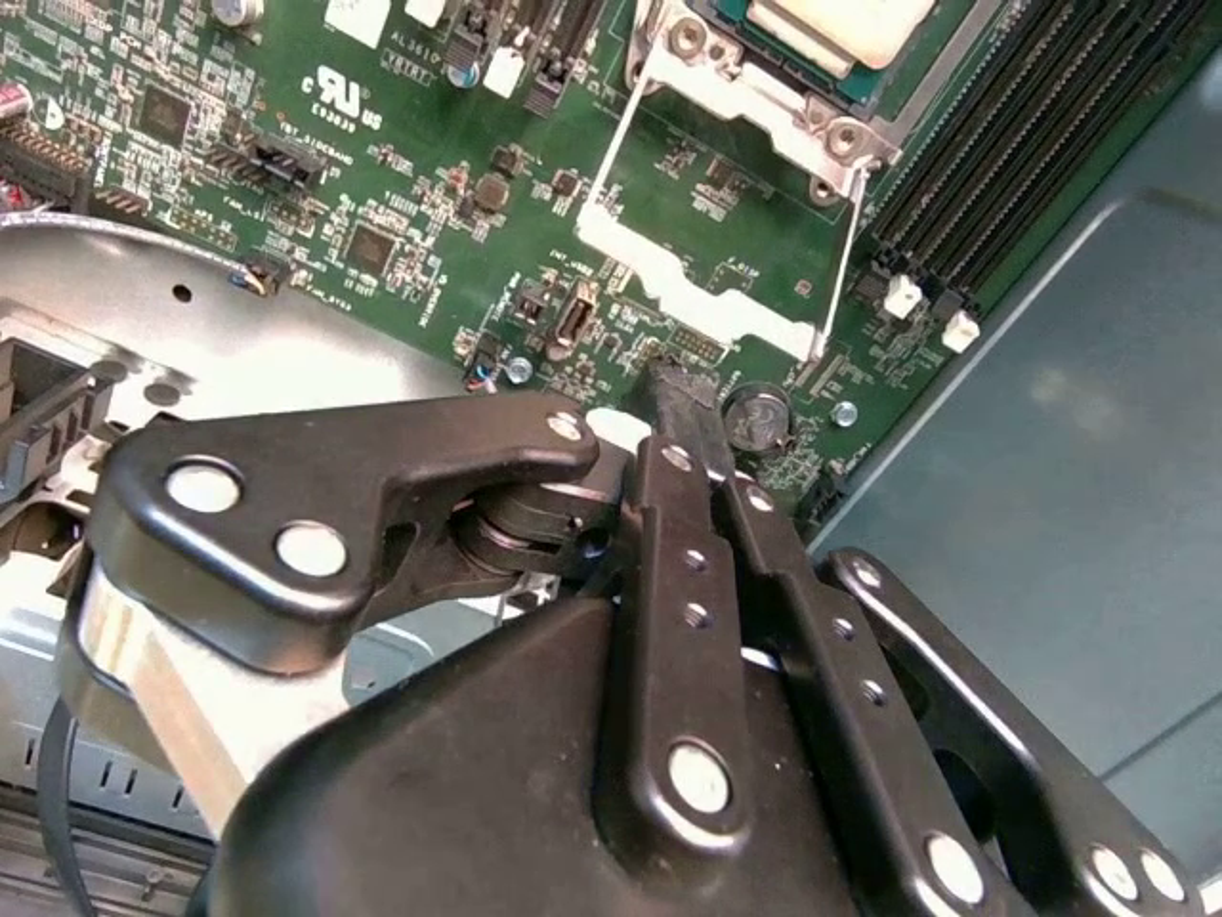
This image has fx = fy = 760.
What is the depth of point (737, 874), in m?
0.063
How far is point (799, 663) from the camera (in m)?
0.091
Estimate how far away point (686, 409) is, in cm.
14.9
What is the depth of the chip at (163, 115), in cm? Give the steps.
Real span ≈ 1.1 cm
Edges: (142, 108), (187, 123)
Span in pixels = √((187 - 142)² + (123 - 108)²) = 47 px
Distance from the camera = focal length × real span / span in pixels = 760 × 1.1 / 47 = 17.8 cm
